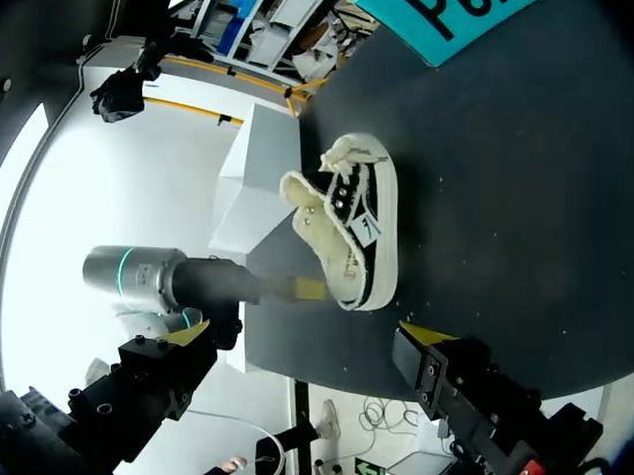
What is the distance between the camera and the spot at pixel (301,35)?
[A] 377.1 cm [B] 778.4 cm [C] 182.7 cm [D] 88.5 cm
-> C
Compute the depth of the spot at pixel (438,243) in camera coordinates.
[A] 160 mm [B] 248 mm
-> B
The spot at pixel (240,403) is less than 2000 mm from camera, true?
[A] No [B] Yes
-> B
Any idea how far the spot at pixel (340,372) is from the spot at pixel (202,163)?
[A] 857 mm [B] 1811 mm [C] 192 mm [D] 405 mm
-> B
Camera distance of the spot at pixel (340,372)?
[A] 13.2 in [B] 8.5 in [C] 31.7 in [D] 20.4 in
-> A
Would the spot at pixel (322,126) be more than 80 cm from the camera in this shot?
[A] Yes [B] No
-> B
